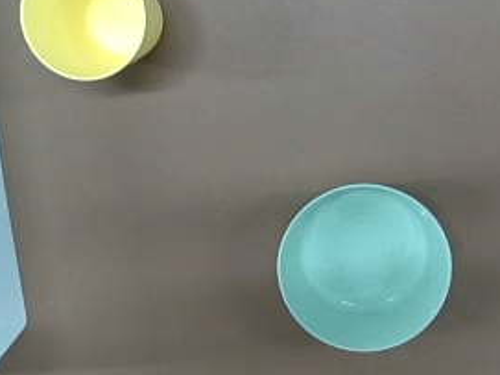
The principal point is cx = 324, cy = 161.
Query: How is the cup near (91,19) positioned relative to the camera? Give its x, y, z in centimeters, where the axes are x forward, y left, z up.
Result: (50.0, 16.4, 9.9)
